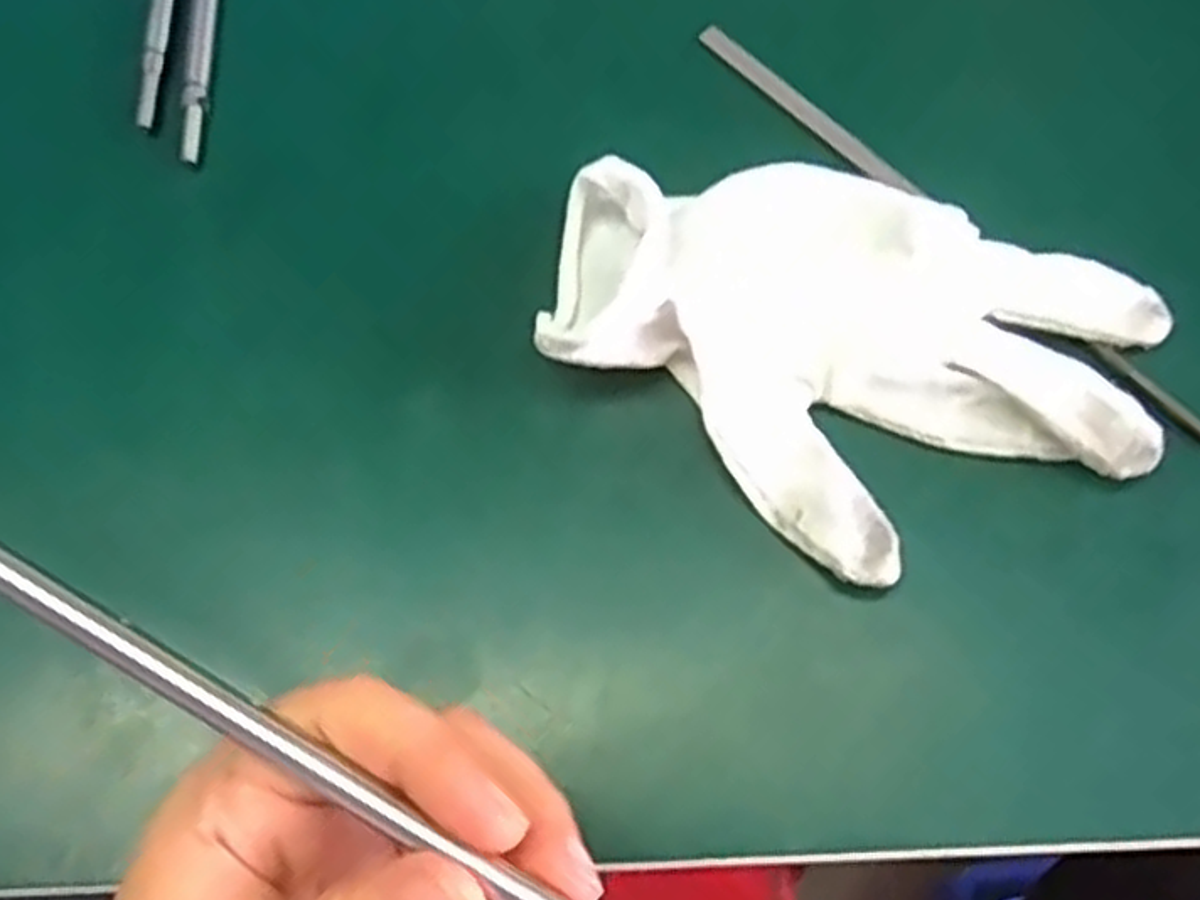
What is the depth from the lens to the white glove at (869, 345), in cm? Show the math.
Edges: (559, 268), (1163, 454)
Physical size across the line of sight ≈ 17.2 cm
Size in pixels = √((1163 - 559)² + (454 - 268)²) = 632 px
Focal length ≈ 1050 px
Distance = focal length · physical size / size in pixels = 1050 · 17.2 / 632 = 28.6 cm
